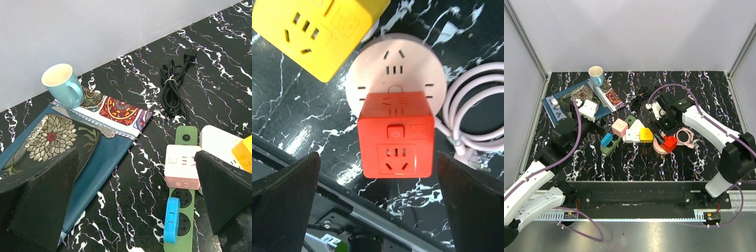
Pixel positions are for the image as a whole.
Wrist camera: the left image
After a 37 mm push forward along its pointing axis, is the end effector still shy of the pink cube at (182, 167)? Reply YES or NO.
YES

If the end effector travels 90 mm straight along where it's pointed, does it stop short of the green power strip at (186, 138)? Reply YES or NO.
YES

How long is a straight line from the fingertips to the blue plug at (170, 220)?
192 mm

